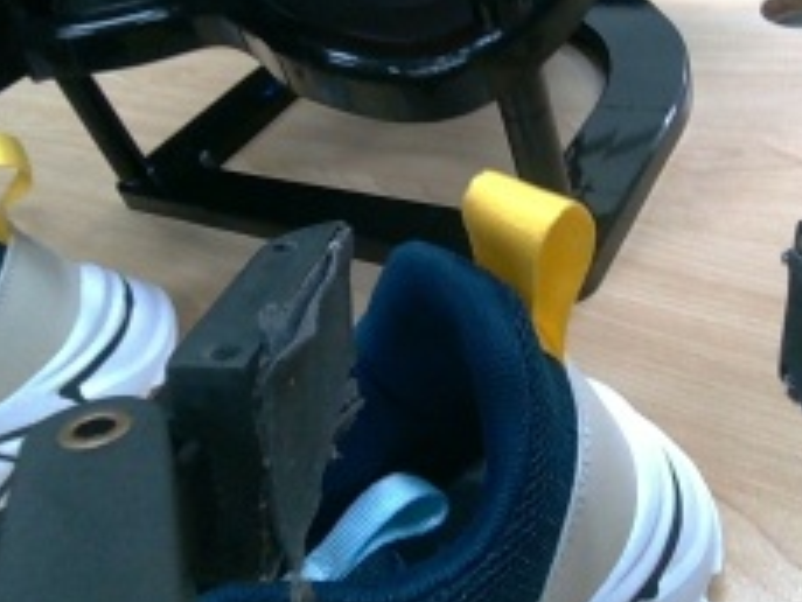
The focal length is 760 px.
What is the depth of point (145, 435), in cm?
6.6
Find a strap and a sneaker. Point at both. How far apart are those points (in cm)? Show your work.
Strap: at (534, 229), depth ≈ 13.4 cm
Sneaker: at (551, 554), depth ≈ 13.9 cm
Offset across the image ≈ 6.0 cm
Depth offset = 13.9 - 13.4 = 0.5 cm
Distance = √(offset across the image² + depth offset²) = √(6.0² + 0.5²) = 6.0 cm
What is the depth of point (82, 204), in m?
0.412
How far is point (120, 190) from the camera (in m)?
0.389
